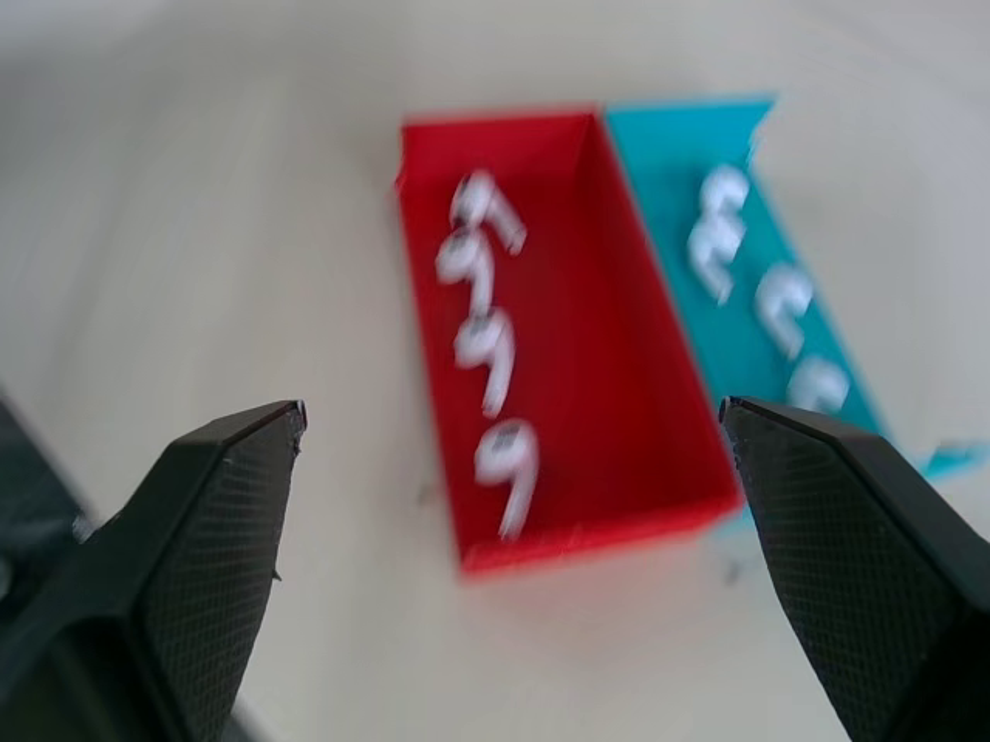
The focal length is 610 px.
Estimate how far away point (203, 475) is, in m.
0.068
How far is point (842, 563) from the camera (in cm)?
7.0
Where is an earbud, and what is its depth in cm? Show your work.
Position in the image: (506, 455)
Edge pixels: (477, 479), (535, 479)
Size in the image = 535 - 477 = 58 px
True size ≈ 1.9 cm
Distance = focal length * true size / size in the image = 610 * 1.9 / 58 = 20.0 cm
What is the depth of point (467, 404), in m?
0.207
